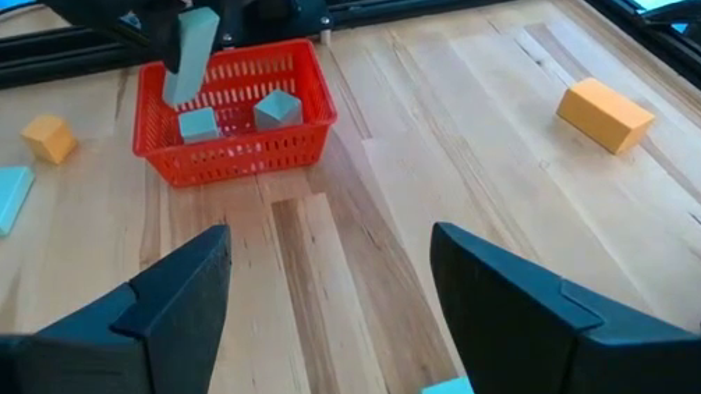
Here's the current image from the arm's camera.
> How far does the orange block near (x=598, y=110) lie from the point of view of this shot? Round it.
37 cm
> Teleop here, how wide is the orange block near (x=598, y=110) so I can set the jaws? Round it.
4 cm
